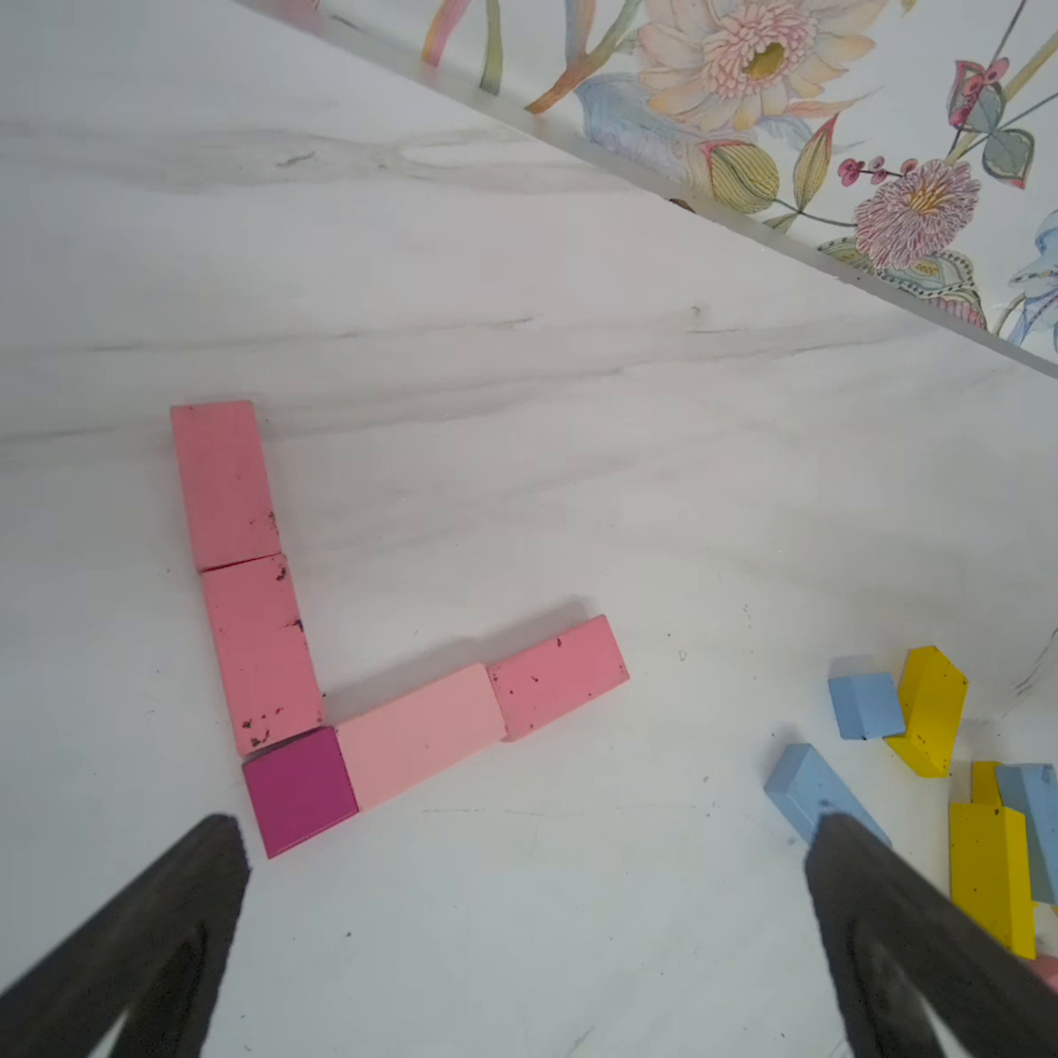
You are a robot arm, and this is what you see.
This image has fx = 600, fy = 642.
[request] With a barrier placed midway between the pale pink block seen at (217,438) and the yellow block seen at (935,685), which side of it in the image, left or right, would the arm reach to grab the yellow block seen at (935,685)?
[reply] right
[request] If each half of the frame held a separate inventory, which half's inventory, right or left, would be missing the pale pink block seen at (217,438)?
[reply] right
